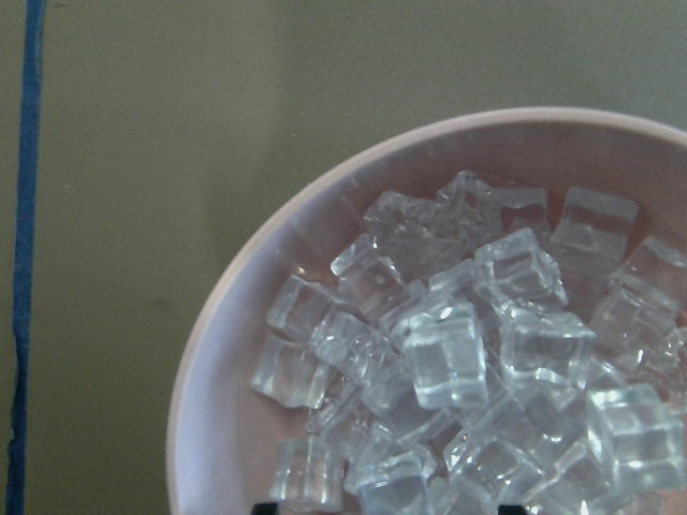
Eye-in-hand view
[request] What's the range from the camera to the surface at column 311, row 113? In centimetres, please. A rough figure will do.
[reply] 23 centimetres
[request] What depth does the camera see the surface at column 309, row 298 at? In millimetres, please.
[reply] 182 millimetres
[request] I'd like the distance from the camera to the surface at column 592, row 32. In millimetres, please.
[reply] 213 millimetres
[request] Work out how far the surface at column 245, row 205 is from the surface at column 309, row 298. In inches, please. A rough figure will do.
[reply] 3 inches
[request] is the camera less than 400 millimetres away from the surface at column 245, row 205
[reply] yes
